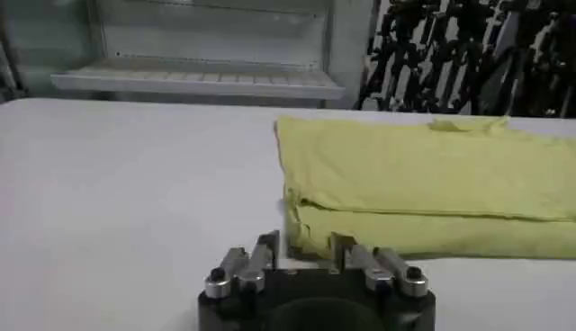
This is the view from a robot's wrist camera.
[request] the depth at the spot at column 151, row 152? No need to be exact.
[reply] Roughly 0.35 m
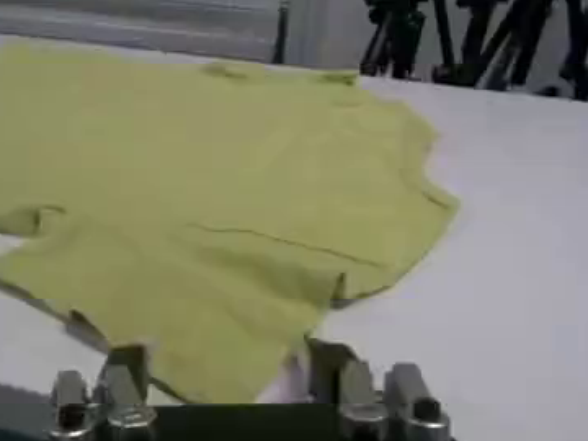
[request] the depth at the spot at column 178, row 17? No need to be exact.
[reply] Roughly 1.26 m
